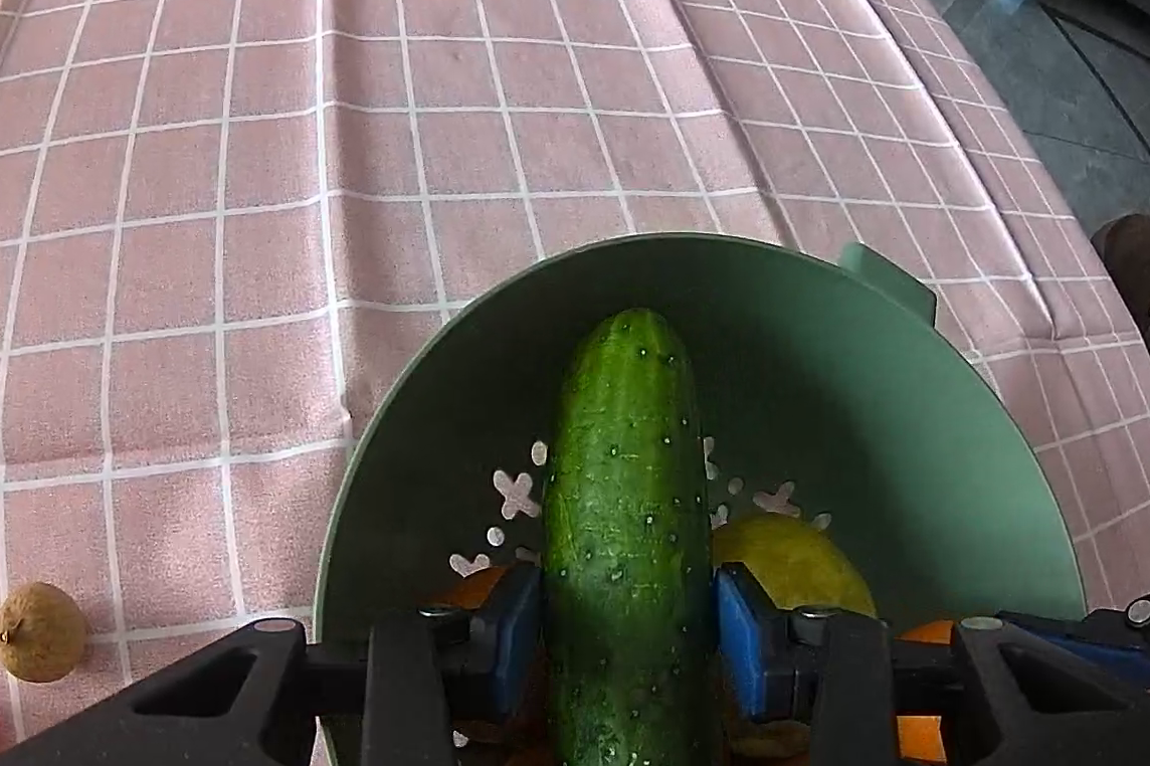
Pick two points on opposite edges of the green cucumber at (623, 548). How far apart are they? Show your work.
Actual span ≈ 3.3 cm
Edges: (546, 552), (709, 545)
Span in pixels = sqrt((709 - 546)^2 + (552 - 545)^2) = 163 px
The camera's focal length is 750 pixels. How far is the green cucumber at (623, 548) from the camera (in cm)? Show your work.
Depth = focal length * actual span / span in pixels = 750 * 3.3 / 163 = 15.2 cm
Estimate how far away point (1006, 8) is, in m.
1.66
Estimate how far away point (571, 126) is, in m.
0.30
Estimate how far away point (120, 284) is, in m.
0.20
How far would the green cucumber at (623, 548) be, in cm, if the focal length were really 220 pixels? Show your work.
Depth = focal length * actual span / span in pixels = 220 * 3.3 / 163 = 4.5 cm
